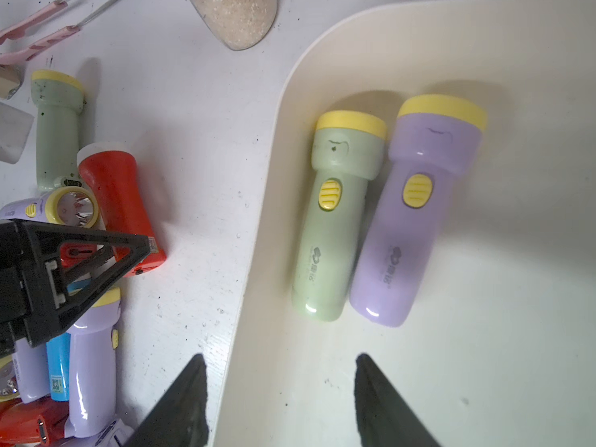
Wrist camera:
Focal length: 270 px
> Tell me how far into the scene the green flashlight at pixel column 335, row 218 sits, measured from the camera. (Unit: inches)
6.5 inches
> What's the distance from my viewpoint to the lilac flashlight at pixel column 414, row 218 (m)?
0.151 meters
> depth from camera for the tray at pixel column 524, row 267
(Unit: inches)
6.6 inches
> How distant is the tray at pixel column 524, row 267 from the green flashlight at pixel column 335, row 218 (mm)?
112 millimeters
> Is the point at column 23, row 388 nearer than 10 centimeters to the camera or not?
no
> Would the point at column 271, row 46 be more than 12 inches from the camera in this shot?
no
